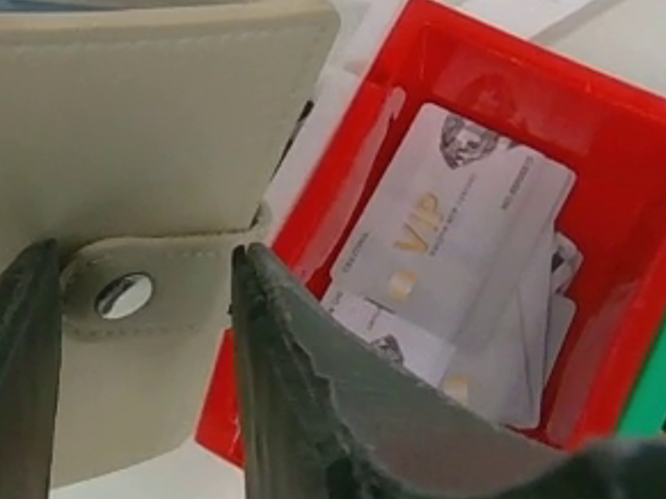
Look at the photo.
If I'm looking through this camera, how far away is the point at [403, 10]?
(1) 36.2cm
(2) 19.5cm
(3) 67.4cm
(1)

closer to camera: the point at [534, 241] or the point at [92, 449]?
(1) the point at [534, 241]
(2) the point at [92, 449]
(2)

Taking the point at [81, 101] as the closer one, how much farther is the point at [447, 72]?
(1) 48.4cm
(2) 88.0cm
(3) 26.6cm
(4) 160.1cm
(3)

I need the actual distance from the point at [10, 8] to the point at [447, 72], not the on-screen one.
(1) 7.9cm
(2) 54.1cm
(3) 15.0cm
(4) 28.5cm
(4)

I'm wondering how far the point at [371, 262] is from the point at [403, 10].
(1) 5.8cm
(2) 10.2cm
(3) 1.9cm
(4) 3.4cm
(2)

